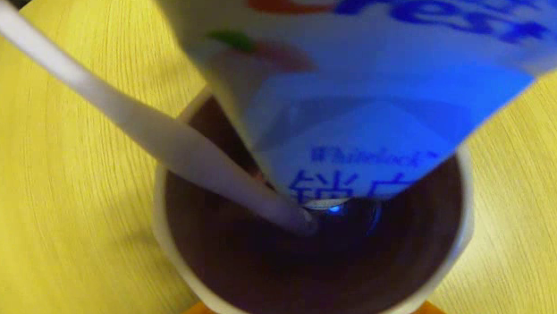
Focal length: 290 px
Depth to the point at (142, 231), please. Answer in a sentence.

The camera's distance to the point at (142, 231) comes out to 17.2 cm.

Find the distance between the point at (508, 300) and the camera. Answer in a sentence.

From where the picture was taken, the point at (508, 300) is about 13.0 cm away.

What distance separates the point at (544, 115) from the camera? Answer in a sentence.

The depth of the point at (544, 115) is 14.7 cm.

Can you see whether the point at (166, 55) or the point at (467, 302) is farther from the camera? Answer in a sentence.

For the point at (166, 55) versus the point at (467, 302), the deeper object is the point at (166, 55).

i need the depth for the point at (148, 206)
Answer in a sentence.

Looking through the camera, the point at (148, 206) is about 17.4 cm away.

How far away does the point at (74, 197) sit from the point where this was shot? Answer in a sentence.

Relative to the camera, the point at (74, 197) sits at a depth of 18.3 cm.

